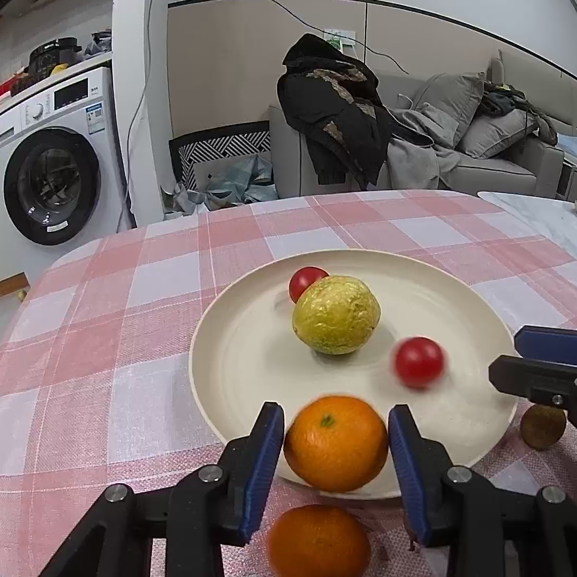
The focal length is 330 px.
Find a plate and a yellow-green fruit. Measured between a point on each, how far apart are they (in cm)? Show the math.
Plate: pixel (240, 361), depth ≈ 19.3 cm
Yellow-green fruit: pixel (336, 315), depth ≈ 17.1 cm
Gap in the image plane ≈ 6.5 cm
Depth gap = 19.3 − 17.1 = 2.2 cm
Total distance = √(gap in the image plane² + depth gap²) = √(6.5² + 2.2²) = 6.9 cm
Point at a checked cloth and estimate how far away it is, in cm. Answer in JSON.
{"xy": [82, 340], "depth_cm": 20.7}
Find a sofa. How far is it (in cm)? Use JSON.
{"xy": [493, 176], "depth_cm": 121.7}
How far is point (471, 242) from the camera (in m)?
0.348
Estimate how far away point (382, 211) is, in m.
0.400
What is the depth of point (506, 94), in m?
1.224
